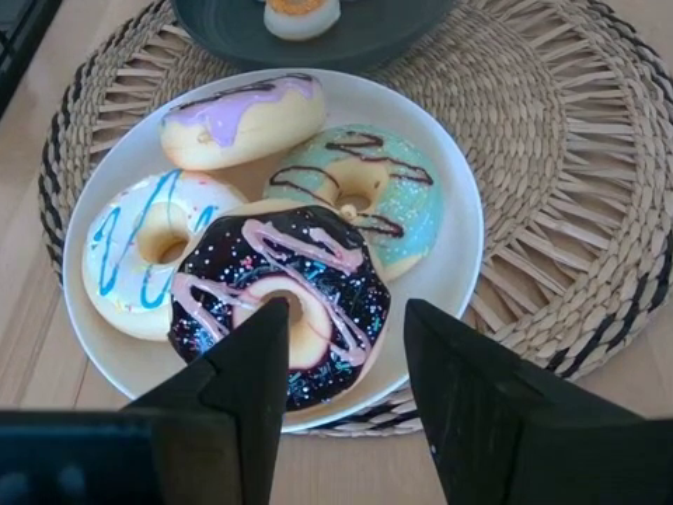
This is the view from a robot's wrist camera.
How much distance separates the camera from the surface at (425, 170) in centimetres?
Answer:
20.7
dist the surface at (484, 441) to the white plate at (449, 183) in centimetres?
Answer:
16.0
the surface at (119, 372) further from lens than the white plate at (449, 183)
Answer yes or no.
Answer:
No
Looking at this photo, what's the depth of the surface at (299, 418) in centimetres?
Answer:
16.3
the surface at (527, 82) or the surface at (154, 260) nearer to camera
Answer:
surface at (154, 260)
